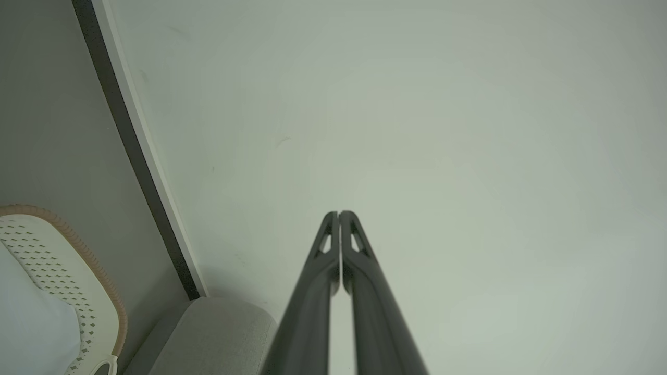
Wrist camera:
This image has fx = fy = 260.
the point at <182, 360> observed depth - 54.4 centimetres
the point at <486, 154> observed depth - 56.6 centimetres
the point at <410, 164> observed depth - 58.5 centimetres
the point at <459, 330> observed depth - 89.2 centimetres
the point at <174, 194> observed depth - 64.6 centimetres
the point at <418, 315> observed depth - 85.6 centimetres
